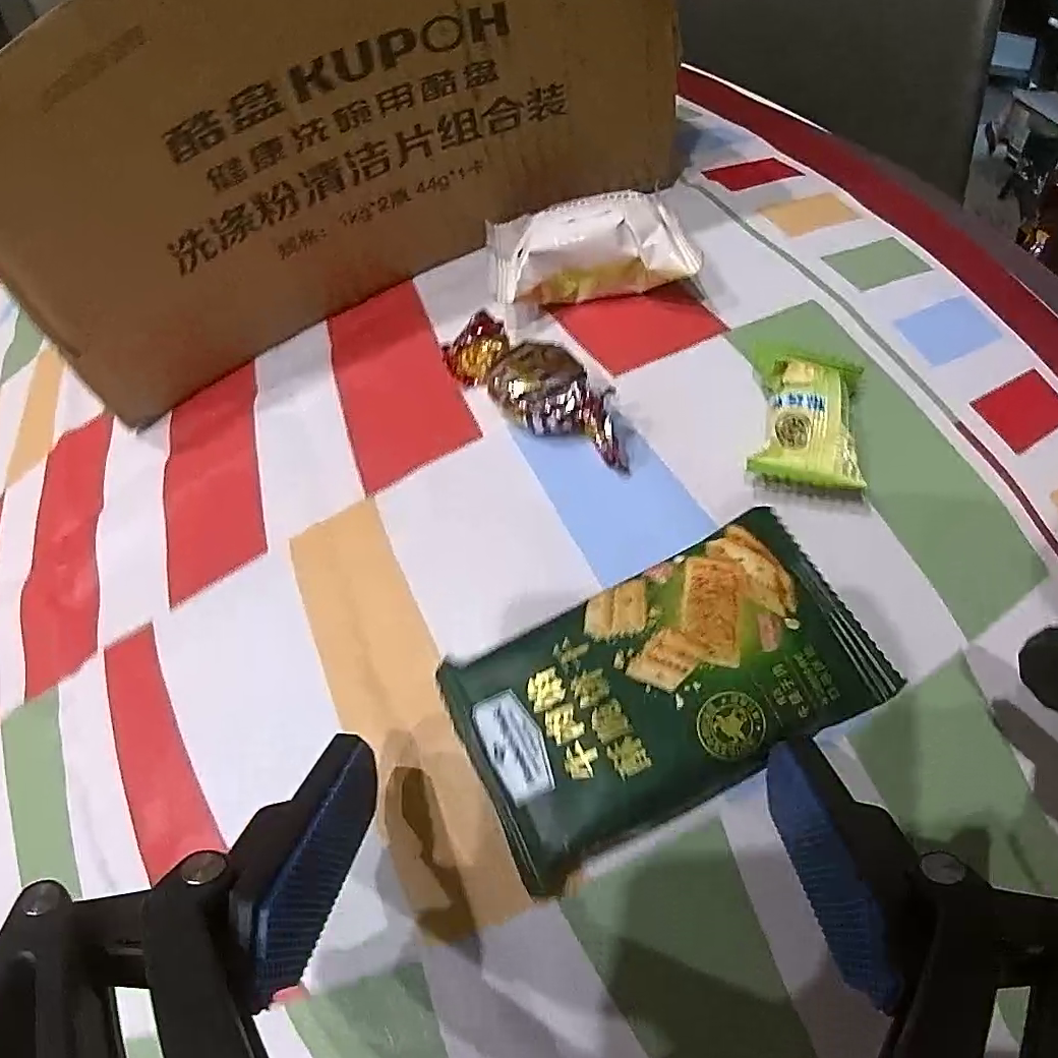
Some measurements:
Q: Measuring distance in pixels from the image's bottom edge, which of the light green packet near <809, 423> or the white packet near <595, 250> is closer?
A: The light green packet
Q: Cropping in from just one edge, from which edge, top or bottom, would the dark green cracker packet near <671, 683> survive longer than the light green packet near <809, 423>?
A: Top
Q: For an arm entering from the left edge of the camera's view, which of the foil-wrapped candy near <544, 388> or the light green packet near <809, 423> is first in line?
A: The foil-wrapped candy
Q: If the light green packet near <809, 423> were pushed straight toward the foil-wrapped candy near <544, 388>, which way would it move from the camera's view, right or left?
A: Left
